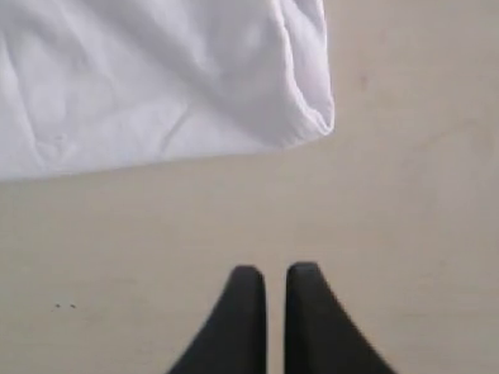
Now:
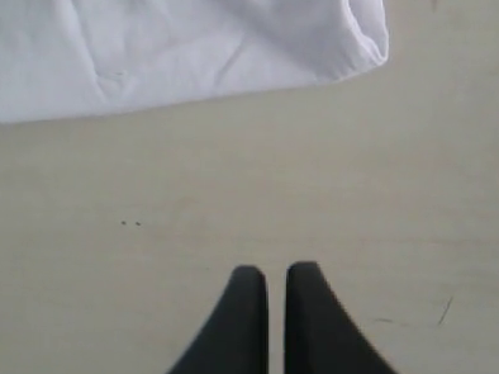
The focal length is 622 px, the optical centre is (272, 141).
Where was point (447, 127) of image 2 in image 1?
[390, 196]
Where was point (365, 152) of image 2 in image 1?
[310, 220]
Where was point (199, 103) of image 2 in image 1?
[142, 168]
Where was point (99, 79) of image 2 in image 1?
[37, 142]
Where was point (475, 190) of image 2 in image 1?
[417, 258]
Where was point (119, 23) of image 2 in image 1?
[61, 87]
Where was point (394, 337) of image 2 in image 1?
out of view
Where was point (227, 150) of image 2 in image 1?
[170, 216]
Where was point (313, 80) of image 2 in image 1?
[259, 148]
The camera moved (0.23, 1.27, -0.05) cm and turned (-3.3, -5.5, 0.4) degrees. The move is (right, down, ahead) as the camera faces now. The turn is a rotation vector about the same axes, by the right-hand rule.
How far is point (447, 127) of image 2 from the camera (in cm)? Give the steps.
Match in image 1: (390, 196)
Lens distortion: small
Without the rotation = (390, 196) rotated by (3.3, 5.5, -0.4) degrees = (453, 160)
Shift in y = 160 − 127 = 33 px
Pixels from centre = 160 − 141 = 19 px
Depth = (focal length × move down − pixels from centre × move ahead) / shift = (622 × 1.27 − 19 × (-0.05)) / 33 = (789.94 − (-0.95)) / 33 = 790.89 / 33 = 24.0 cm
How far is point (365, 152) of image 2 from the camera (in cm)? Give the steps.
Match in image 1: (310, 220)
Lens distortion: small
Without the rotation = (310, 220) rotated by (3.3, 5.5, -0.4) degrees = (371, 184)
Shift in y = 184 − 152 = 32 px
Pixels from centre = 184 − 141 = 43 px
Depth = (focal length × move down − pixels from centre × move ahead) / shift = (622 × 1.27 − 43 × (-0.05)) / 32 = (789.94 − (-2.15)) / 32 = 792.09 / 32 = 24.8 cm
